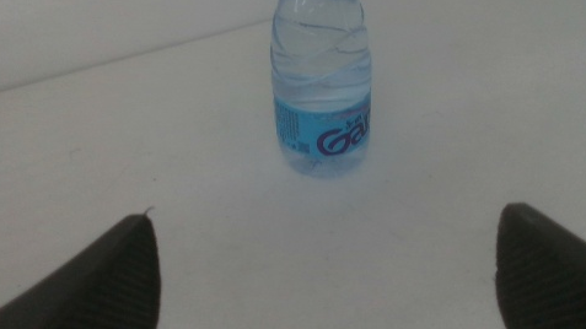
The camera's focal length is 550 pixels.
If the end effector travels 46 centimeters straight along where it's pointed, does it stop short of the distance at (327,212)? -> No.
